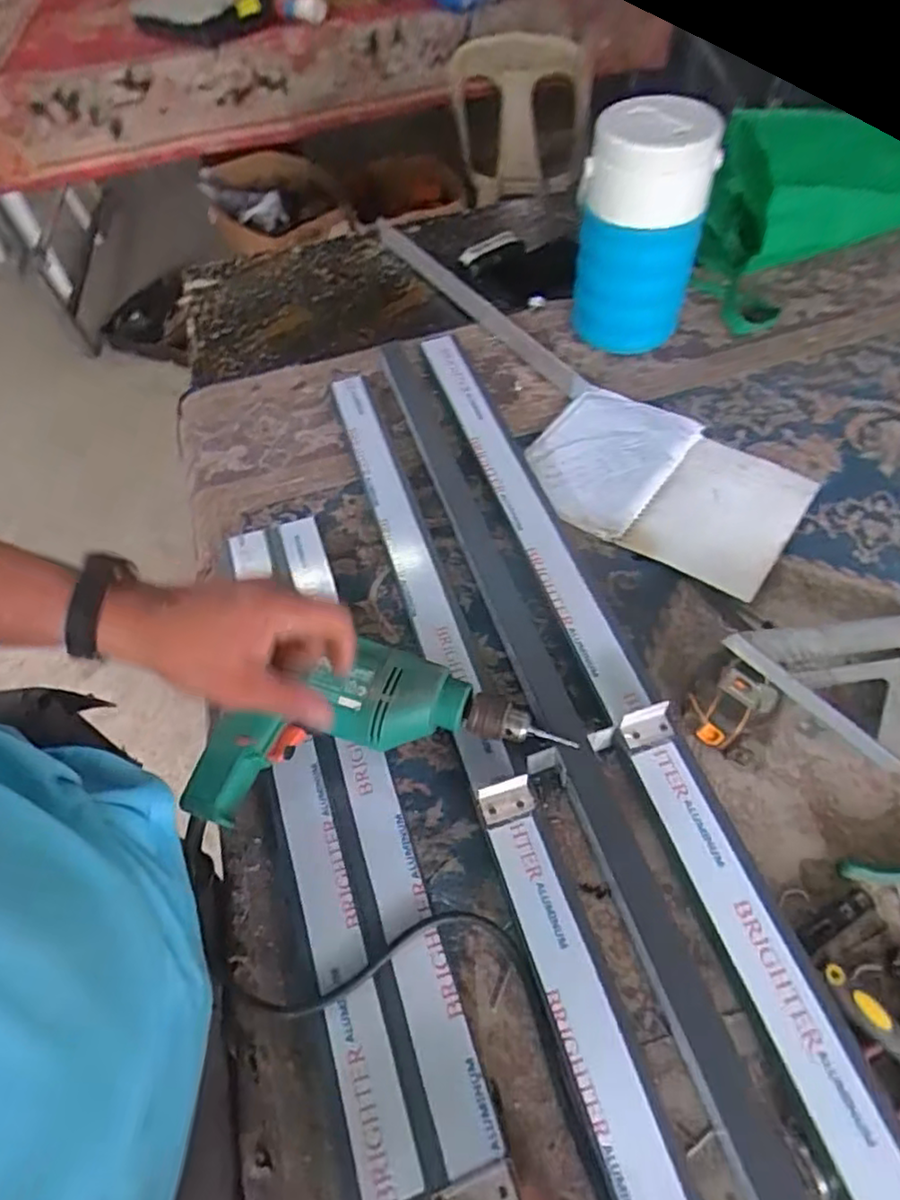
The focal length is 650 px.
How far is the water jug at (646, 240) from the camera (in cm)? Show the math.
Opposite edges: (671, 94), (603, 352)
True size: about 32.7 cm
Apparent size = sqrt((671 - 603)^2 + (352 - 94)^2) = 267 px
Distance = focal length * true size / apparent size = 650 * 32.7 / 267 = 79.6 cm
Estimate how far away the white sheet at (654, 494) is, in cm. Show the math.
Opposite edges: (543, 431), (783, 551)
True size: about 29.8 cm
Apparent size = sqrt((783 - 543)^2 + (551 - 431)^2) = 268 px
Distance = focal length * true size / apparent size = 650 * 29.8 / 268 = 72.3 cm
